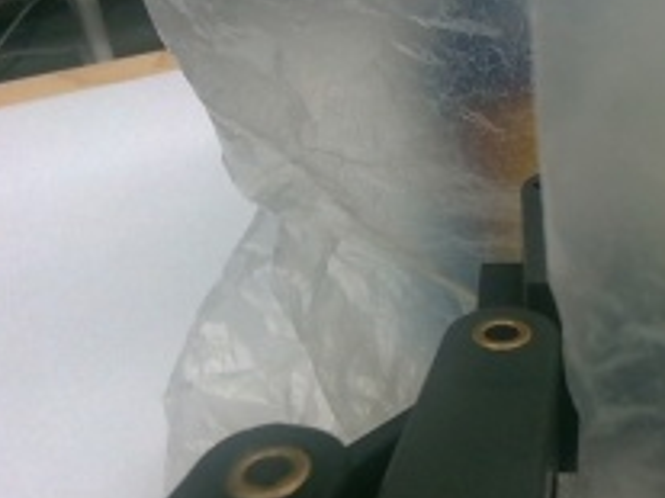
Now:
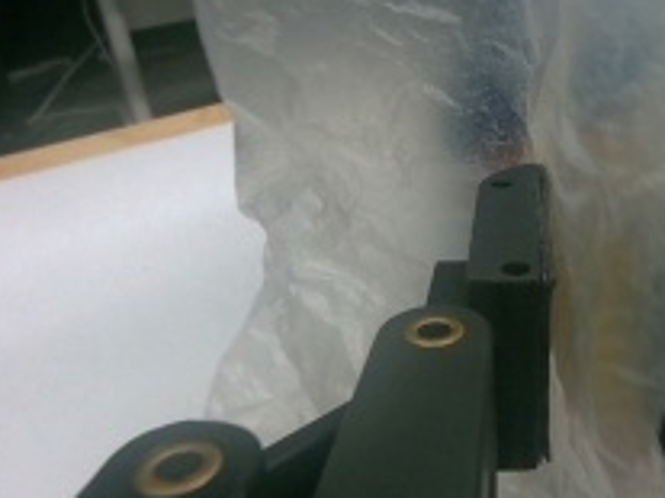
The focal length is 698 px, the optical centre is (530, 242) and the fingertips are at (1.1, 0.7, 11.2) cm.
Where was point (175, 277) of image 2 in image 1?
[126, 230]
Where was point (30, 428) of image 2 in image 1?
out of view
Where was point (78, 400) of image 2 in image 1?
[24, 359]
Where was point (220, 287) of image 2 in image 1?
[174, 239]
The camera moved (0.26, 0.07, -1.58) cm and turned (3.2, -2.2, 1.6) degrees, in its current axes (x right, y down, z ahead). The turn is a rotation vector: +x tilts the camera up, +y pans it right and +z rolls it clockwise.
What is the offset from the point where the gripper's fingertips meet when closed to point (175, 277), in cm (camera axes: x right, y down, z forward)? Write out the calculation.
Match in image 1: (126, 230)
Lens distortion: small, but there's too little parallax to triangulate reliably
Estimated depth ≈ 30.7 cm
Right of the camera = (x - centre x) * depth / focal length = (175 - 530) * 30.7 / 698 = -15.6 cm
Down from the camera = (y - centre y) * depth / focal length = (277 - 242) * 30.7 / 698 = 1.5 cm
From the fingertips = (right, down, depth) - fingertips = (-15.6, 1.5, 30.7) - (1.1, 0.7, 11.2) = (-16.7, 0.8, 19.5) cm
Would the fingertips close on that exact spot? no
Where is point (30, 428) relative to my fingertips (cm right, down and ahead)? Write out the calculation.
Match in image 1: out of view, so can't triangulate
Estimated depth ≈ 24.0 cm
Right of the camera ≈ -17.4 cm
Down from the camera ≈ 6.5 cm
From the fingertips = (right, down, depth) - fingertips = (-17.4, 6.5, 24.0) - (1.1, 0.7, 11.2) = (-18.5, 5.8, 12.8) cm
Would the fingertips close on that exact spot? no
